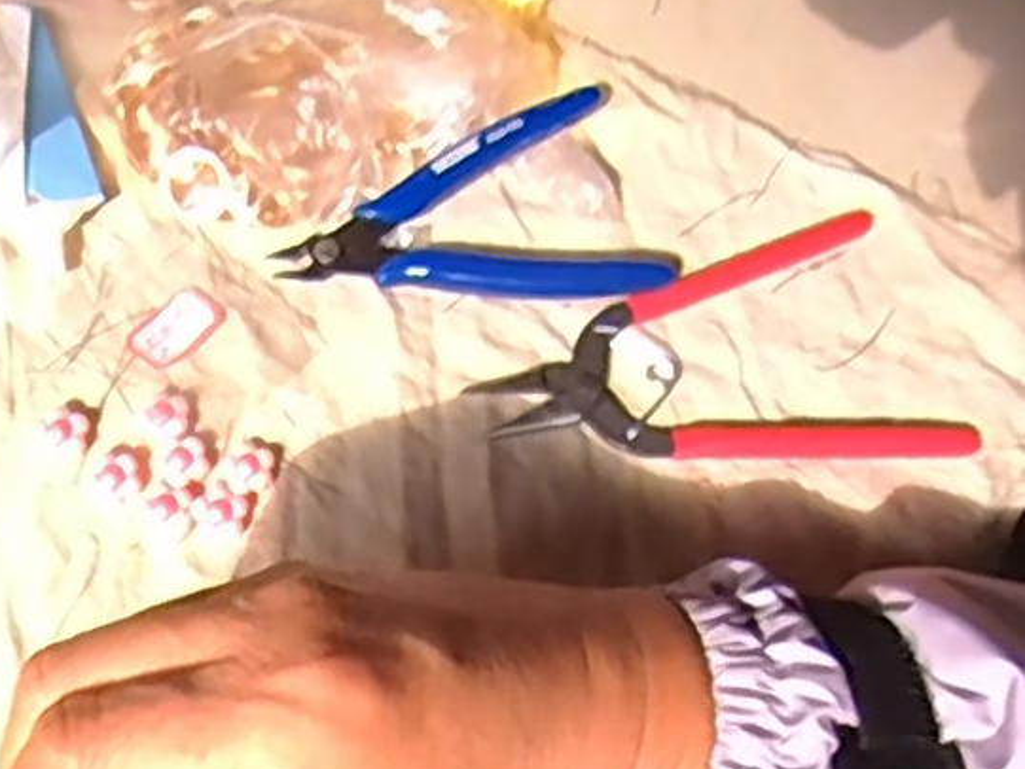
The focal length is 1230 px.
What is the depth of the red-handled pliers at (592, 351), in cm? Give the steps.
Edges: (463, 390), (865, 232)
Real size across the line of sight: about 13.4 cm
Size in pixels = sqrt((865 - 463)^2 + (390 - 232)^2) = 432 px
Depth = focal length * real size / size in pixels = 1230 * 13.4 / 432 = 38.2 cm
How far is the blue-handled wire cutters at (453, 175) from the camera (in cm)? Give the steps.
Edges: (272, 257), (679, 272)
Real size across the line of sight: about 13.1 cm
Size in pixels = sqrt((679 - 272)^2 + (272 - 257)^2) = 407 px
Depth = focal length * real size / size in pixels = 1230 * 13.1 / 407 = 39.6 cm
